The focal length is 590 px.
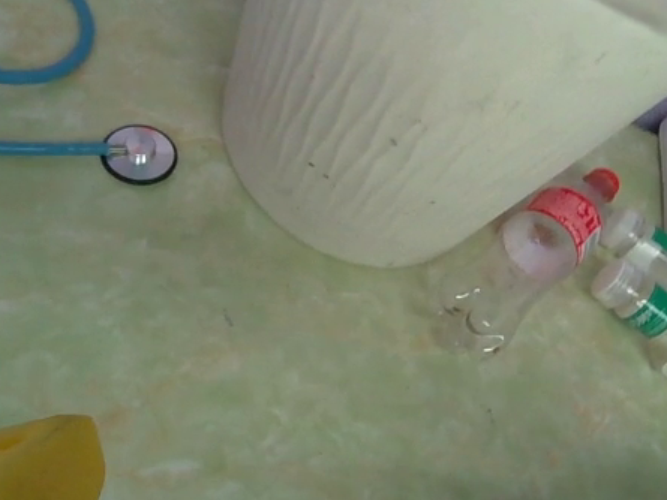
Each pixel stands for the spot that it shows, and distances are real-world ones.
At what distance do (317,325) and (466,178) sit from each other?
14.1cm

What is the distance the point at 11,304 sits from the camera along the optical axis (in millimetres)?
326

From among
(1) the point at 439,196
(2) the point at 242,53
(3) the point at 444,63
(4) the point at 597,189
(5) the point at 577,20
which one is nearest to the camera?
(5) the point at 577,20

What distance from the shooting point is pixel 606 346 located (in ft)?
1.540

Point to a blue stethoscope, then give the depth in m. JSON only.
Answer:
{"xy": [8, 75], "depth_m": 0.370}

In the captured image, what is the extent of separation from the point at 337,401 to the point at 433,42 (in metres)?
0.225

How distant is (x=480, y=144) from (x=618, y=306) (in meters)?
0.257

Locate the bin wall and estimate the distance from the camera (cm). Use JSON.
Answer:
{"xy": [415, 65], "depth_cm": 24.6}

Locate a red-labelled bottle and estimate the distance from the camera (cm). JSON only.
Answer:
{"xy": [549, 235], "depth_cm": 42.9}

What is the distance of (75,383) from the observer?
0.320m

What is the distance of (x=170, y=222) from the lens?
379mm

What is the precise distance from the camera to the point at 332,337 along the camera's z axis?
1.263 ft

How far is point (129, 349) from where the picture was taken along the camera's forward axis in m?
0.337

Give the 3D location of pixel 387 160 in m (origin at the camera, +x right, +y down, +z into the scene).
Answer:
(0.028, -0.046, 0.304)

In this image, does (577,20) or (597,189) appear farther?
(597,189)

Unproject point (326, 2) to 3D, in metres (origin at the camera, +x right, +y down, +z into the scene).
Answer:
(-0.003, -0.108, 0.253)

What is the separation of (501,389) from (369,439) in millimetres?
111

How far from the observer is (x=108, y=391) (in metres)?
0.324

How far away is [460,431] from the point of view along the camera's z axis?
38.8 centimetres

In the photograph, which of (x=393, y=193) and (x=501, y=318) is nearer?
(x=393, y=193)
